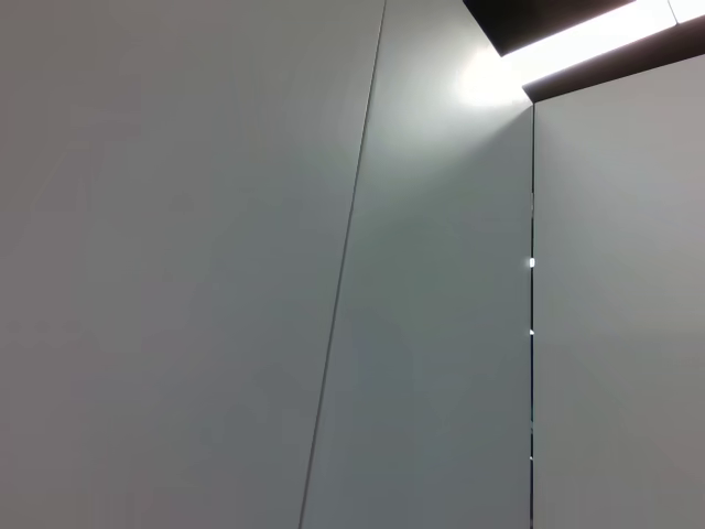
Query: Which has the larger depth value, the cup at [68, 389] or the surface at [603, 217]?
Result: I'd need a view that shows the cup, and this one doesn't.
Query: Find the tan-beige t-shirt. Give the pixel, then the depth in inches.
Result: There isn't a tan-beige t-shirt in this view.
